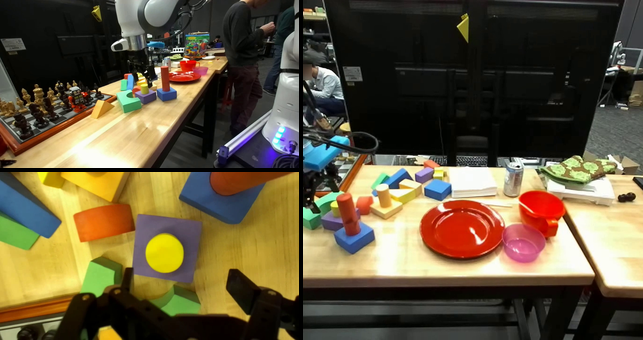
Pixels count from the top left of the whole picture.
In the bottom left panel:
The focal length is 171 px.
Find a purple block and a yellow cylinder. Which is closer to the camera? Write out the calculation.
Purple block: at (190, 246), depth ≈ 20.2 cm
Yellow cylinder: at (164, 252), depth ≈ 16.8 cm
Compare the depths: 16.8 < 20.2
Answer: yellow cylinder
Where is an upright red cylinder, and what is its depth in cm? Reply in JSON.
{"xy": [230, 182], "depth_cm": 14.4}
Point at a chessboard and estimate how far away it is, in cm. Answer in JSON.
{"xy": [35, 310], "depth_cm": 27.2}
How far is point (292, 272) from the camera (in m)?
0.232
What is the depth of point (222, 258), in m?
0.238
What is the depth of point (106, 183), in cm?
21.1
